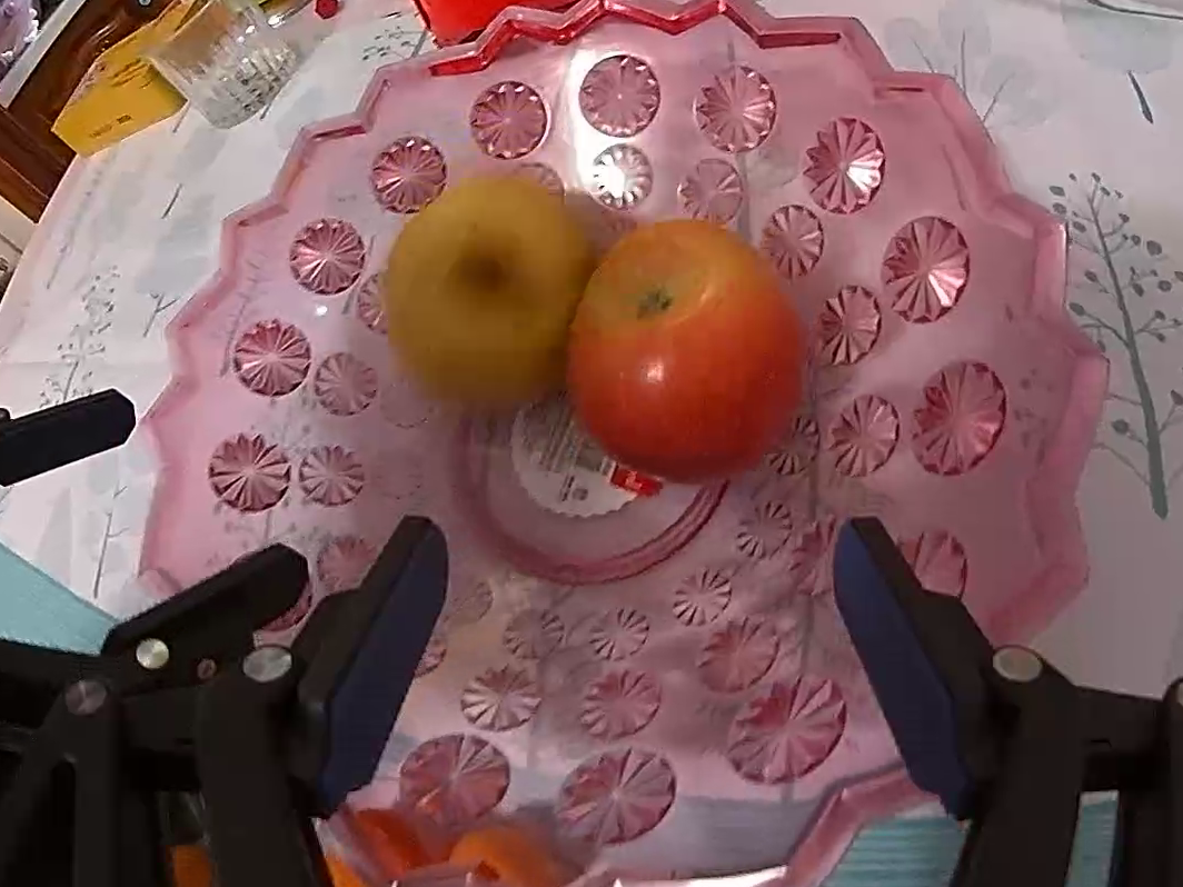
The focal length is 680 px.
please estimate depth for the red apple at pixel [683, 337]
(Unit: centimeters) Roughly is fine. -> 16 centimeters or so.
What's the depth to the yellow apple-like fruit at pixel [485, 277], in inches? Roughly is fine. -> It's about 7 inches away.
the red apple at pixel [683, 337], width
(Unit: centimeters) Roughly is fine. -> I'd put it at 6 centimeters.
